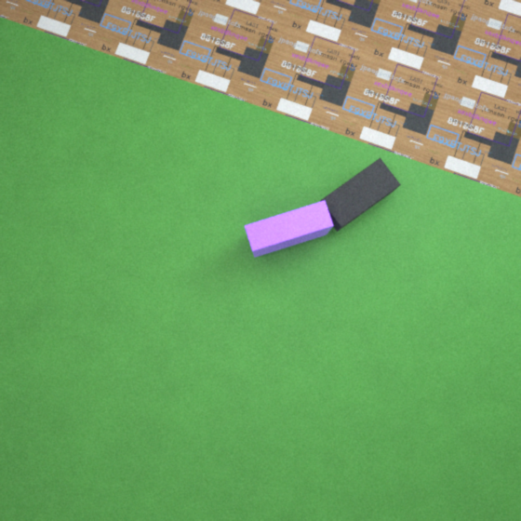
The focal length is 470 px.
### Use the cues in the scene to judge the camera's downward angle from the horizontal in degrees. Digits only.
85

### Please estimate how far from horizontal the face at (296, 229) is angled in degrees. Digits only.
0

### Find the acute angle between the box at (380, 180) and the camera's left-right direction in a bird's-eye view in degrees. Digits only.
36

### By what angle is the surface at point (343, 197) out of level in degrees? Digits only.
0

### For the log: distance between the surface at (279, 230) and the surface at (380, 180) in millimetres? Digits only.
175

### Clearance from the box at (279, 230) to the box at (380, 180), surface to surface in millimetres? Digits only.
5

